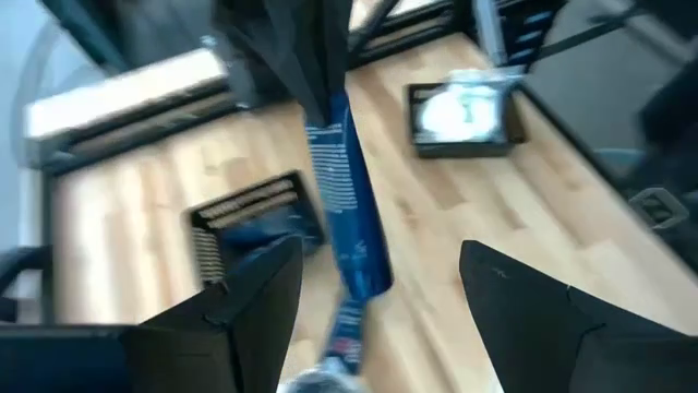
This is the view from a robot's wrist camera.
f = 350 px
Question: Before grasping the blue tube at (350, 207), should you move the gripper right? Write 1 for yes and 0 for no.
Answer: 0

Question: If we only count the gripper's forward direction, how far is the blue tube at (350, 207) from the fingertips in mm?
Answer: 64 mm.

